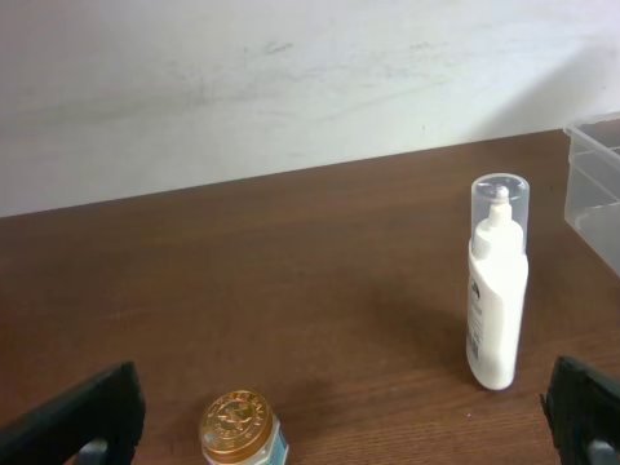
To list the bottle at (497, 260) after the jar when naming things across the image from one edge to the other, which edge, left or right, do you begin at? Answer: Left.
Does dragging the bottle at (497, 260) rightward take it away from the middle of the image? Answer: Yes.
